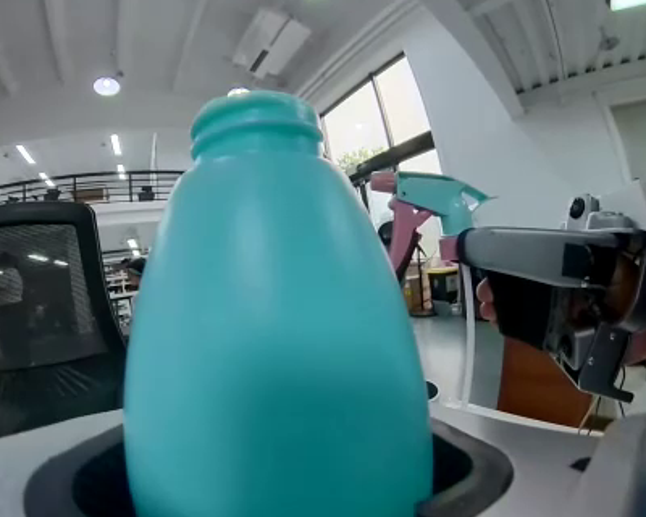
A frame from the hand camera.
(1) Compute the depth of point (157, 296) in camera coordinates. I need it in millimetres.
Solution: The depth is 59 millimetres.
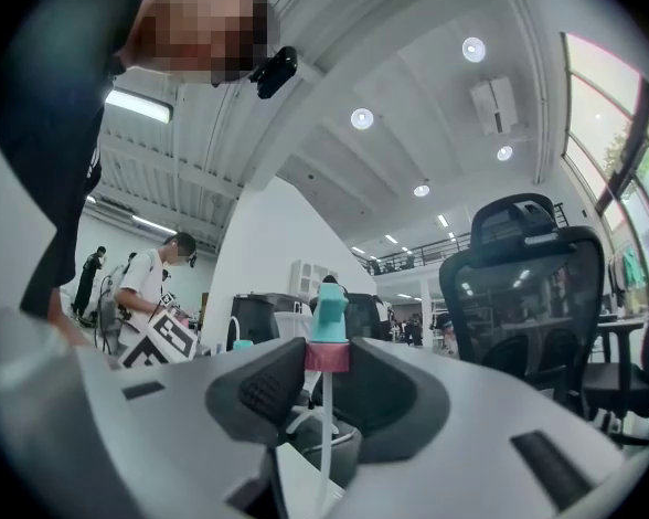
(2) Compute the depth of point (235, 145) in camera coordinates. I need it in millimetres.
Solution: The depth is 1621 millimetres.
